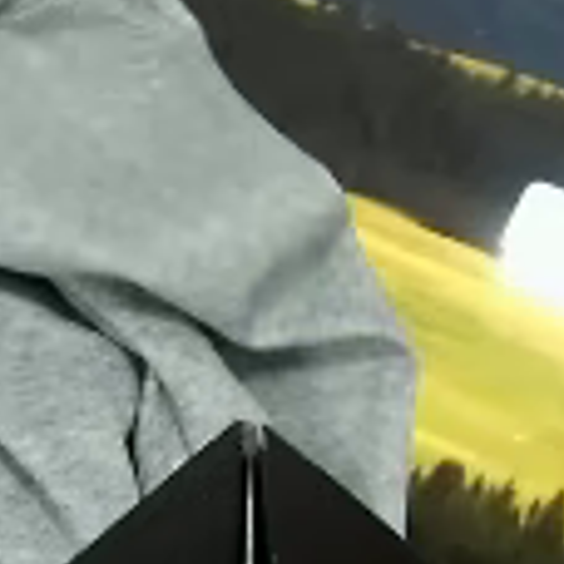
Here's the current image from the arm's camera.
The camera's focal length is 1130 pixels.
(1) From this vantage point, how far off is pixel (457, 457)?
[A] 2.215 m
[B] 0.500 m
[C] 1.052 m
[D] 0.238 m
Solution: B
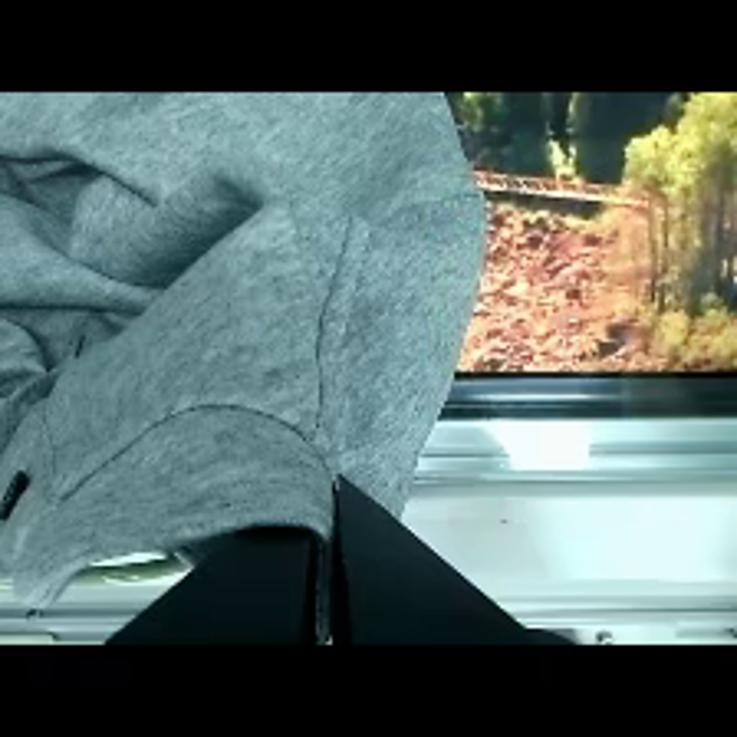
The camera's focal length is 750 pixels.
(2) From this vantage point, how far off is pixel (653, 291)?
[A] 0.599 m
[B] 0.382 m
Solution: B
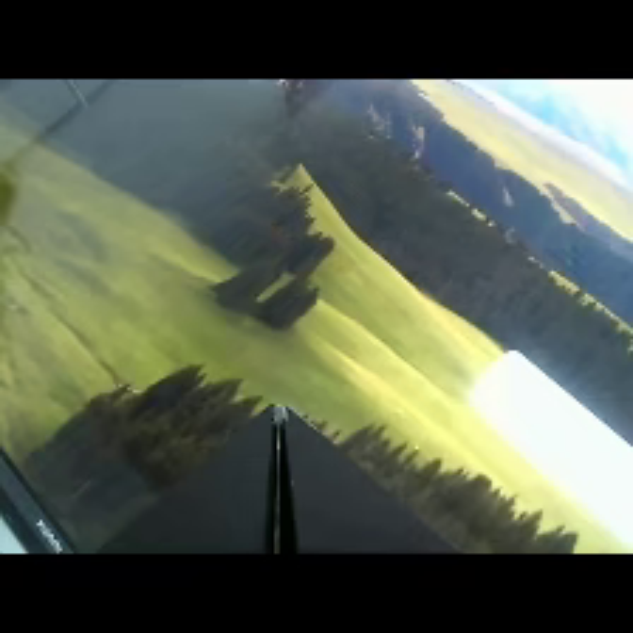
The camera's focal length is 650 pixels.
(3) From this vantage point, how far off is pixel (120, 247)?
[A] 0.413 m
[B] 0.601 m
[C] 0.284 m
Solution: B
